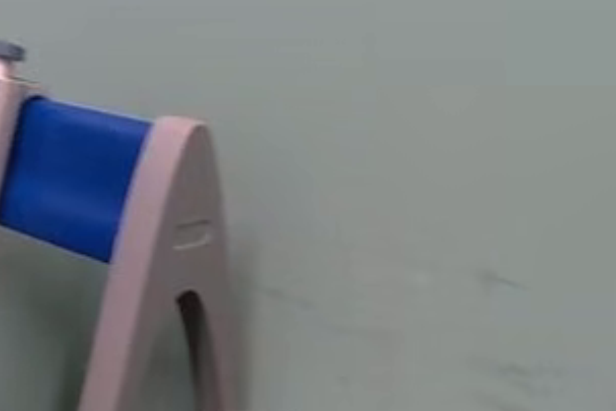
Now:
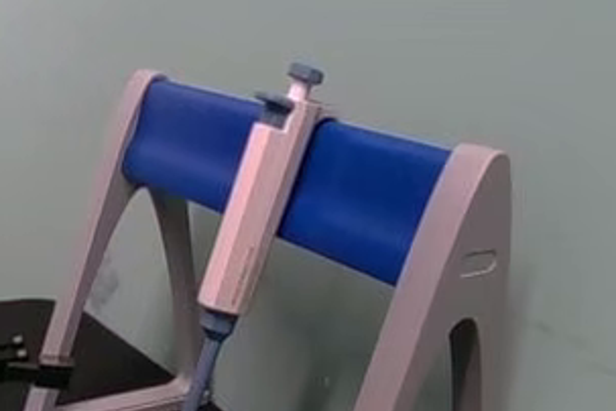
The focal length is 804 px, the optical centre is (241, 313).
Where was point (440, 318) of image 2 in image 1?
[158, 291]
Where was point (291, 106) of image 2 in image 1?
out of view
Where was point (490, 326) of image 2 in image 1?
[216, 297]
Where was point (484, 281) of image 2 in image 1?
[201, 252]
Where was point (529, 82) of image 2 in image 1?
[238, 52]
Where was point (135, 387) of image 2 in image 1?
out of view
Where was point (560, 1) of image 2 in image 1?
out of view
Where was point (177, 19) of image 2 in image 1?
out of view
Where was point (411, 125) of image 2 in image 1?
[135, 99]
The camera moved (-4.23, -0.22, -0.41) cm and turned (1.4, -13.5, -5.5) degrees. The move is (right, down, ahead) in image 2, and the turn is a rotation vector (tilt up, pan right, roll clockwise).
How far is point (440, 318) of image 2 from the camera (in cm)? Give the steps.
Same point in image 1: (158, 291)
Lens distortion: small
Without the rotation = (158, 291) rotated by (-1.4, 13.5, 5.5) degrees = (350, 312)
Shift in x = 350 - 440 = -90 px
Pixels from centre = 350 - 241 = 109 px
Depth = (focal length * move right - pixels from centre * move ahead) / shift = (804 * (-4.23) - 109 * (-0.41)) / (-90) = (-3400.92 - (-44.69)) / (-90) = -3356.23 / (-90) = 37.3 cm
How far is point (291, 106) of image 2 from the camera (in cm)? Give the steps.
Same point in image 1: out of view, so can't triangulate
Estimated depth: about 41.1 cm
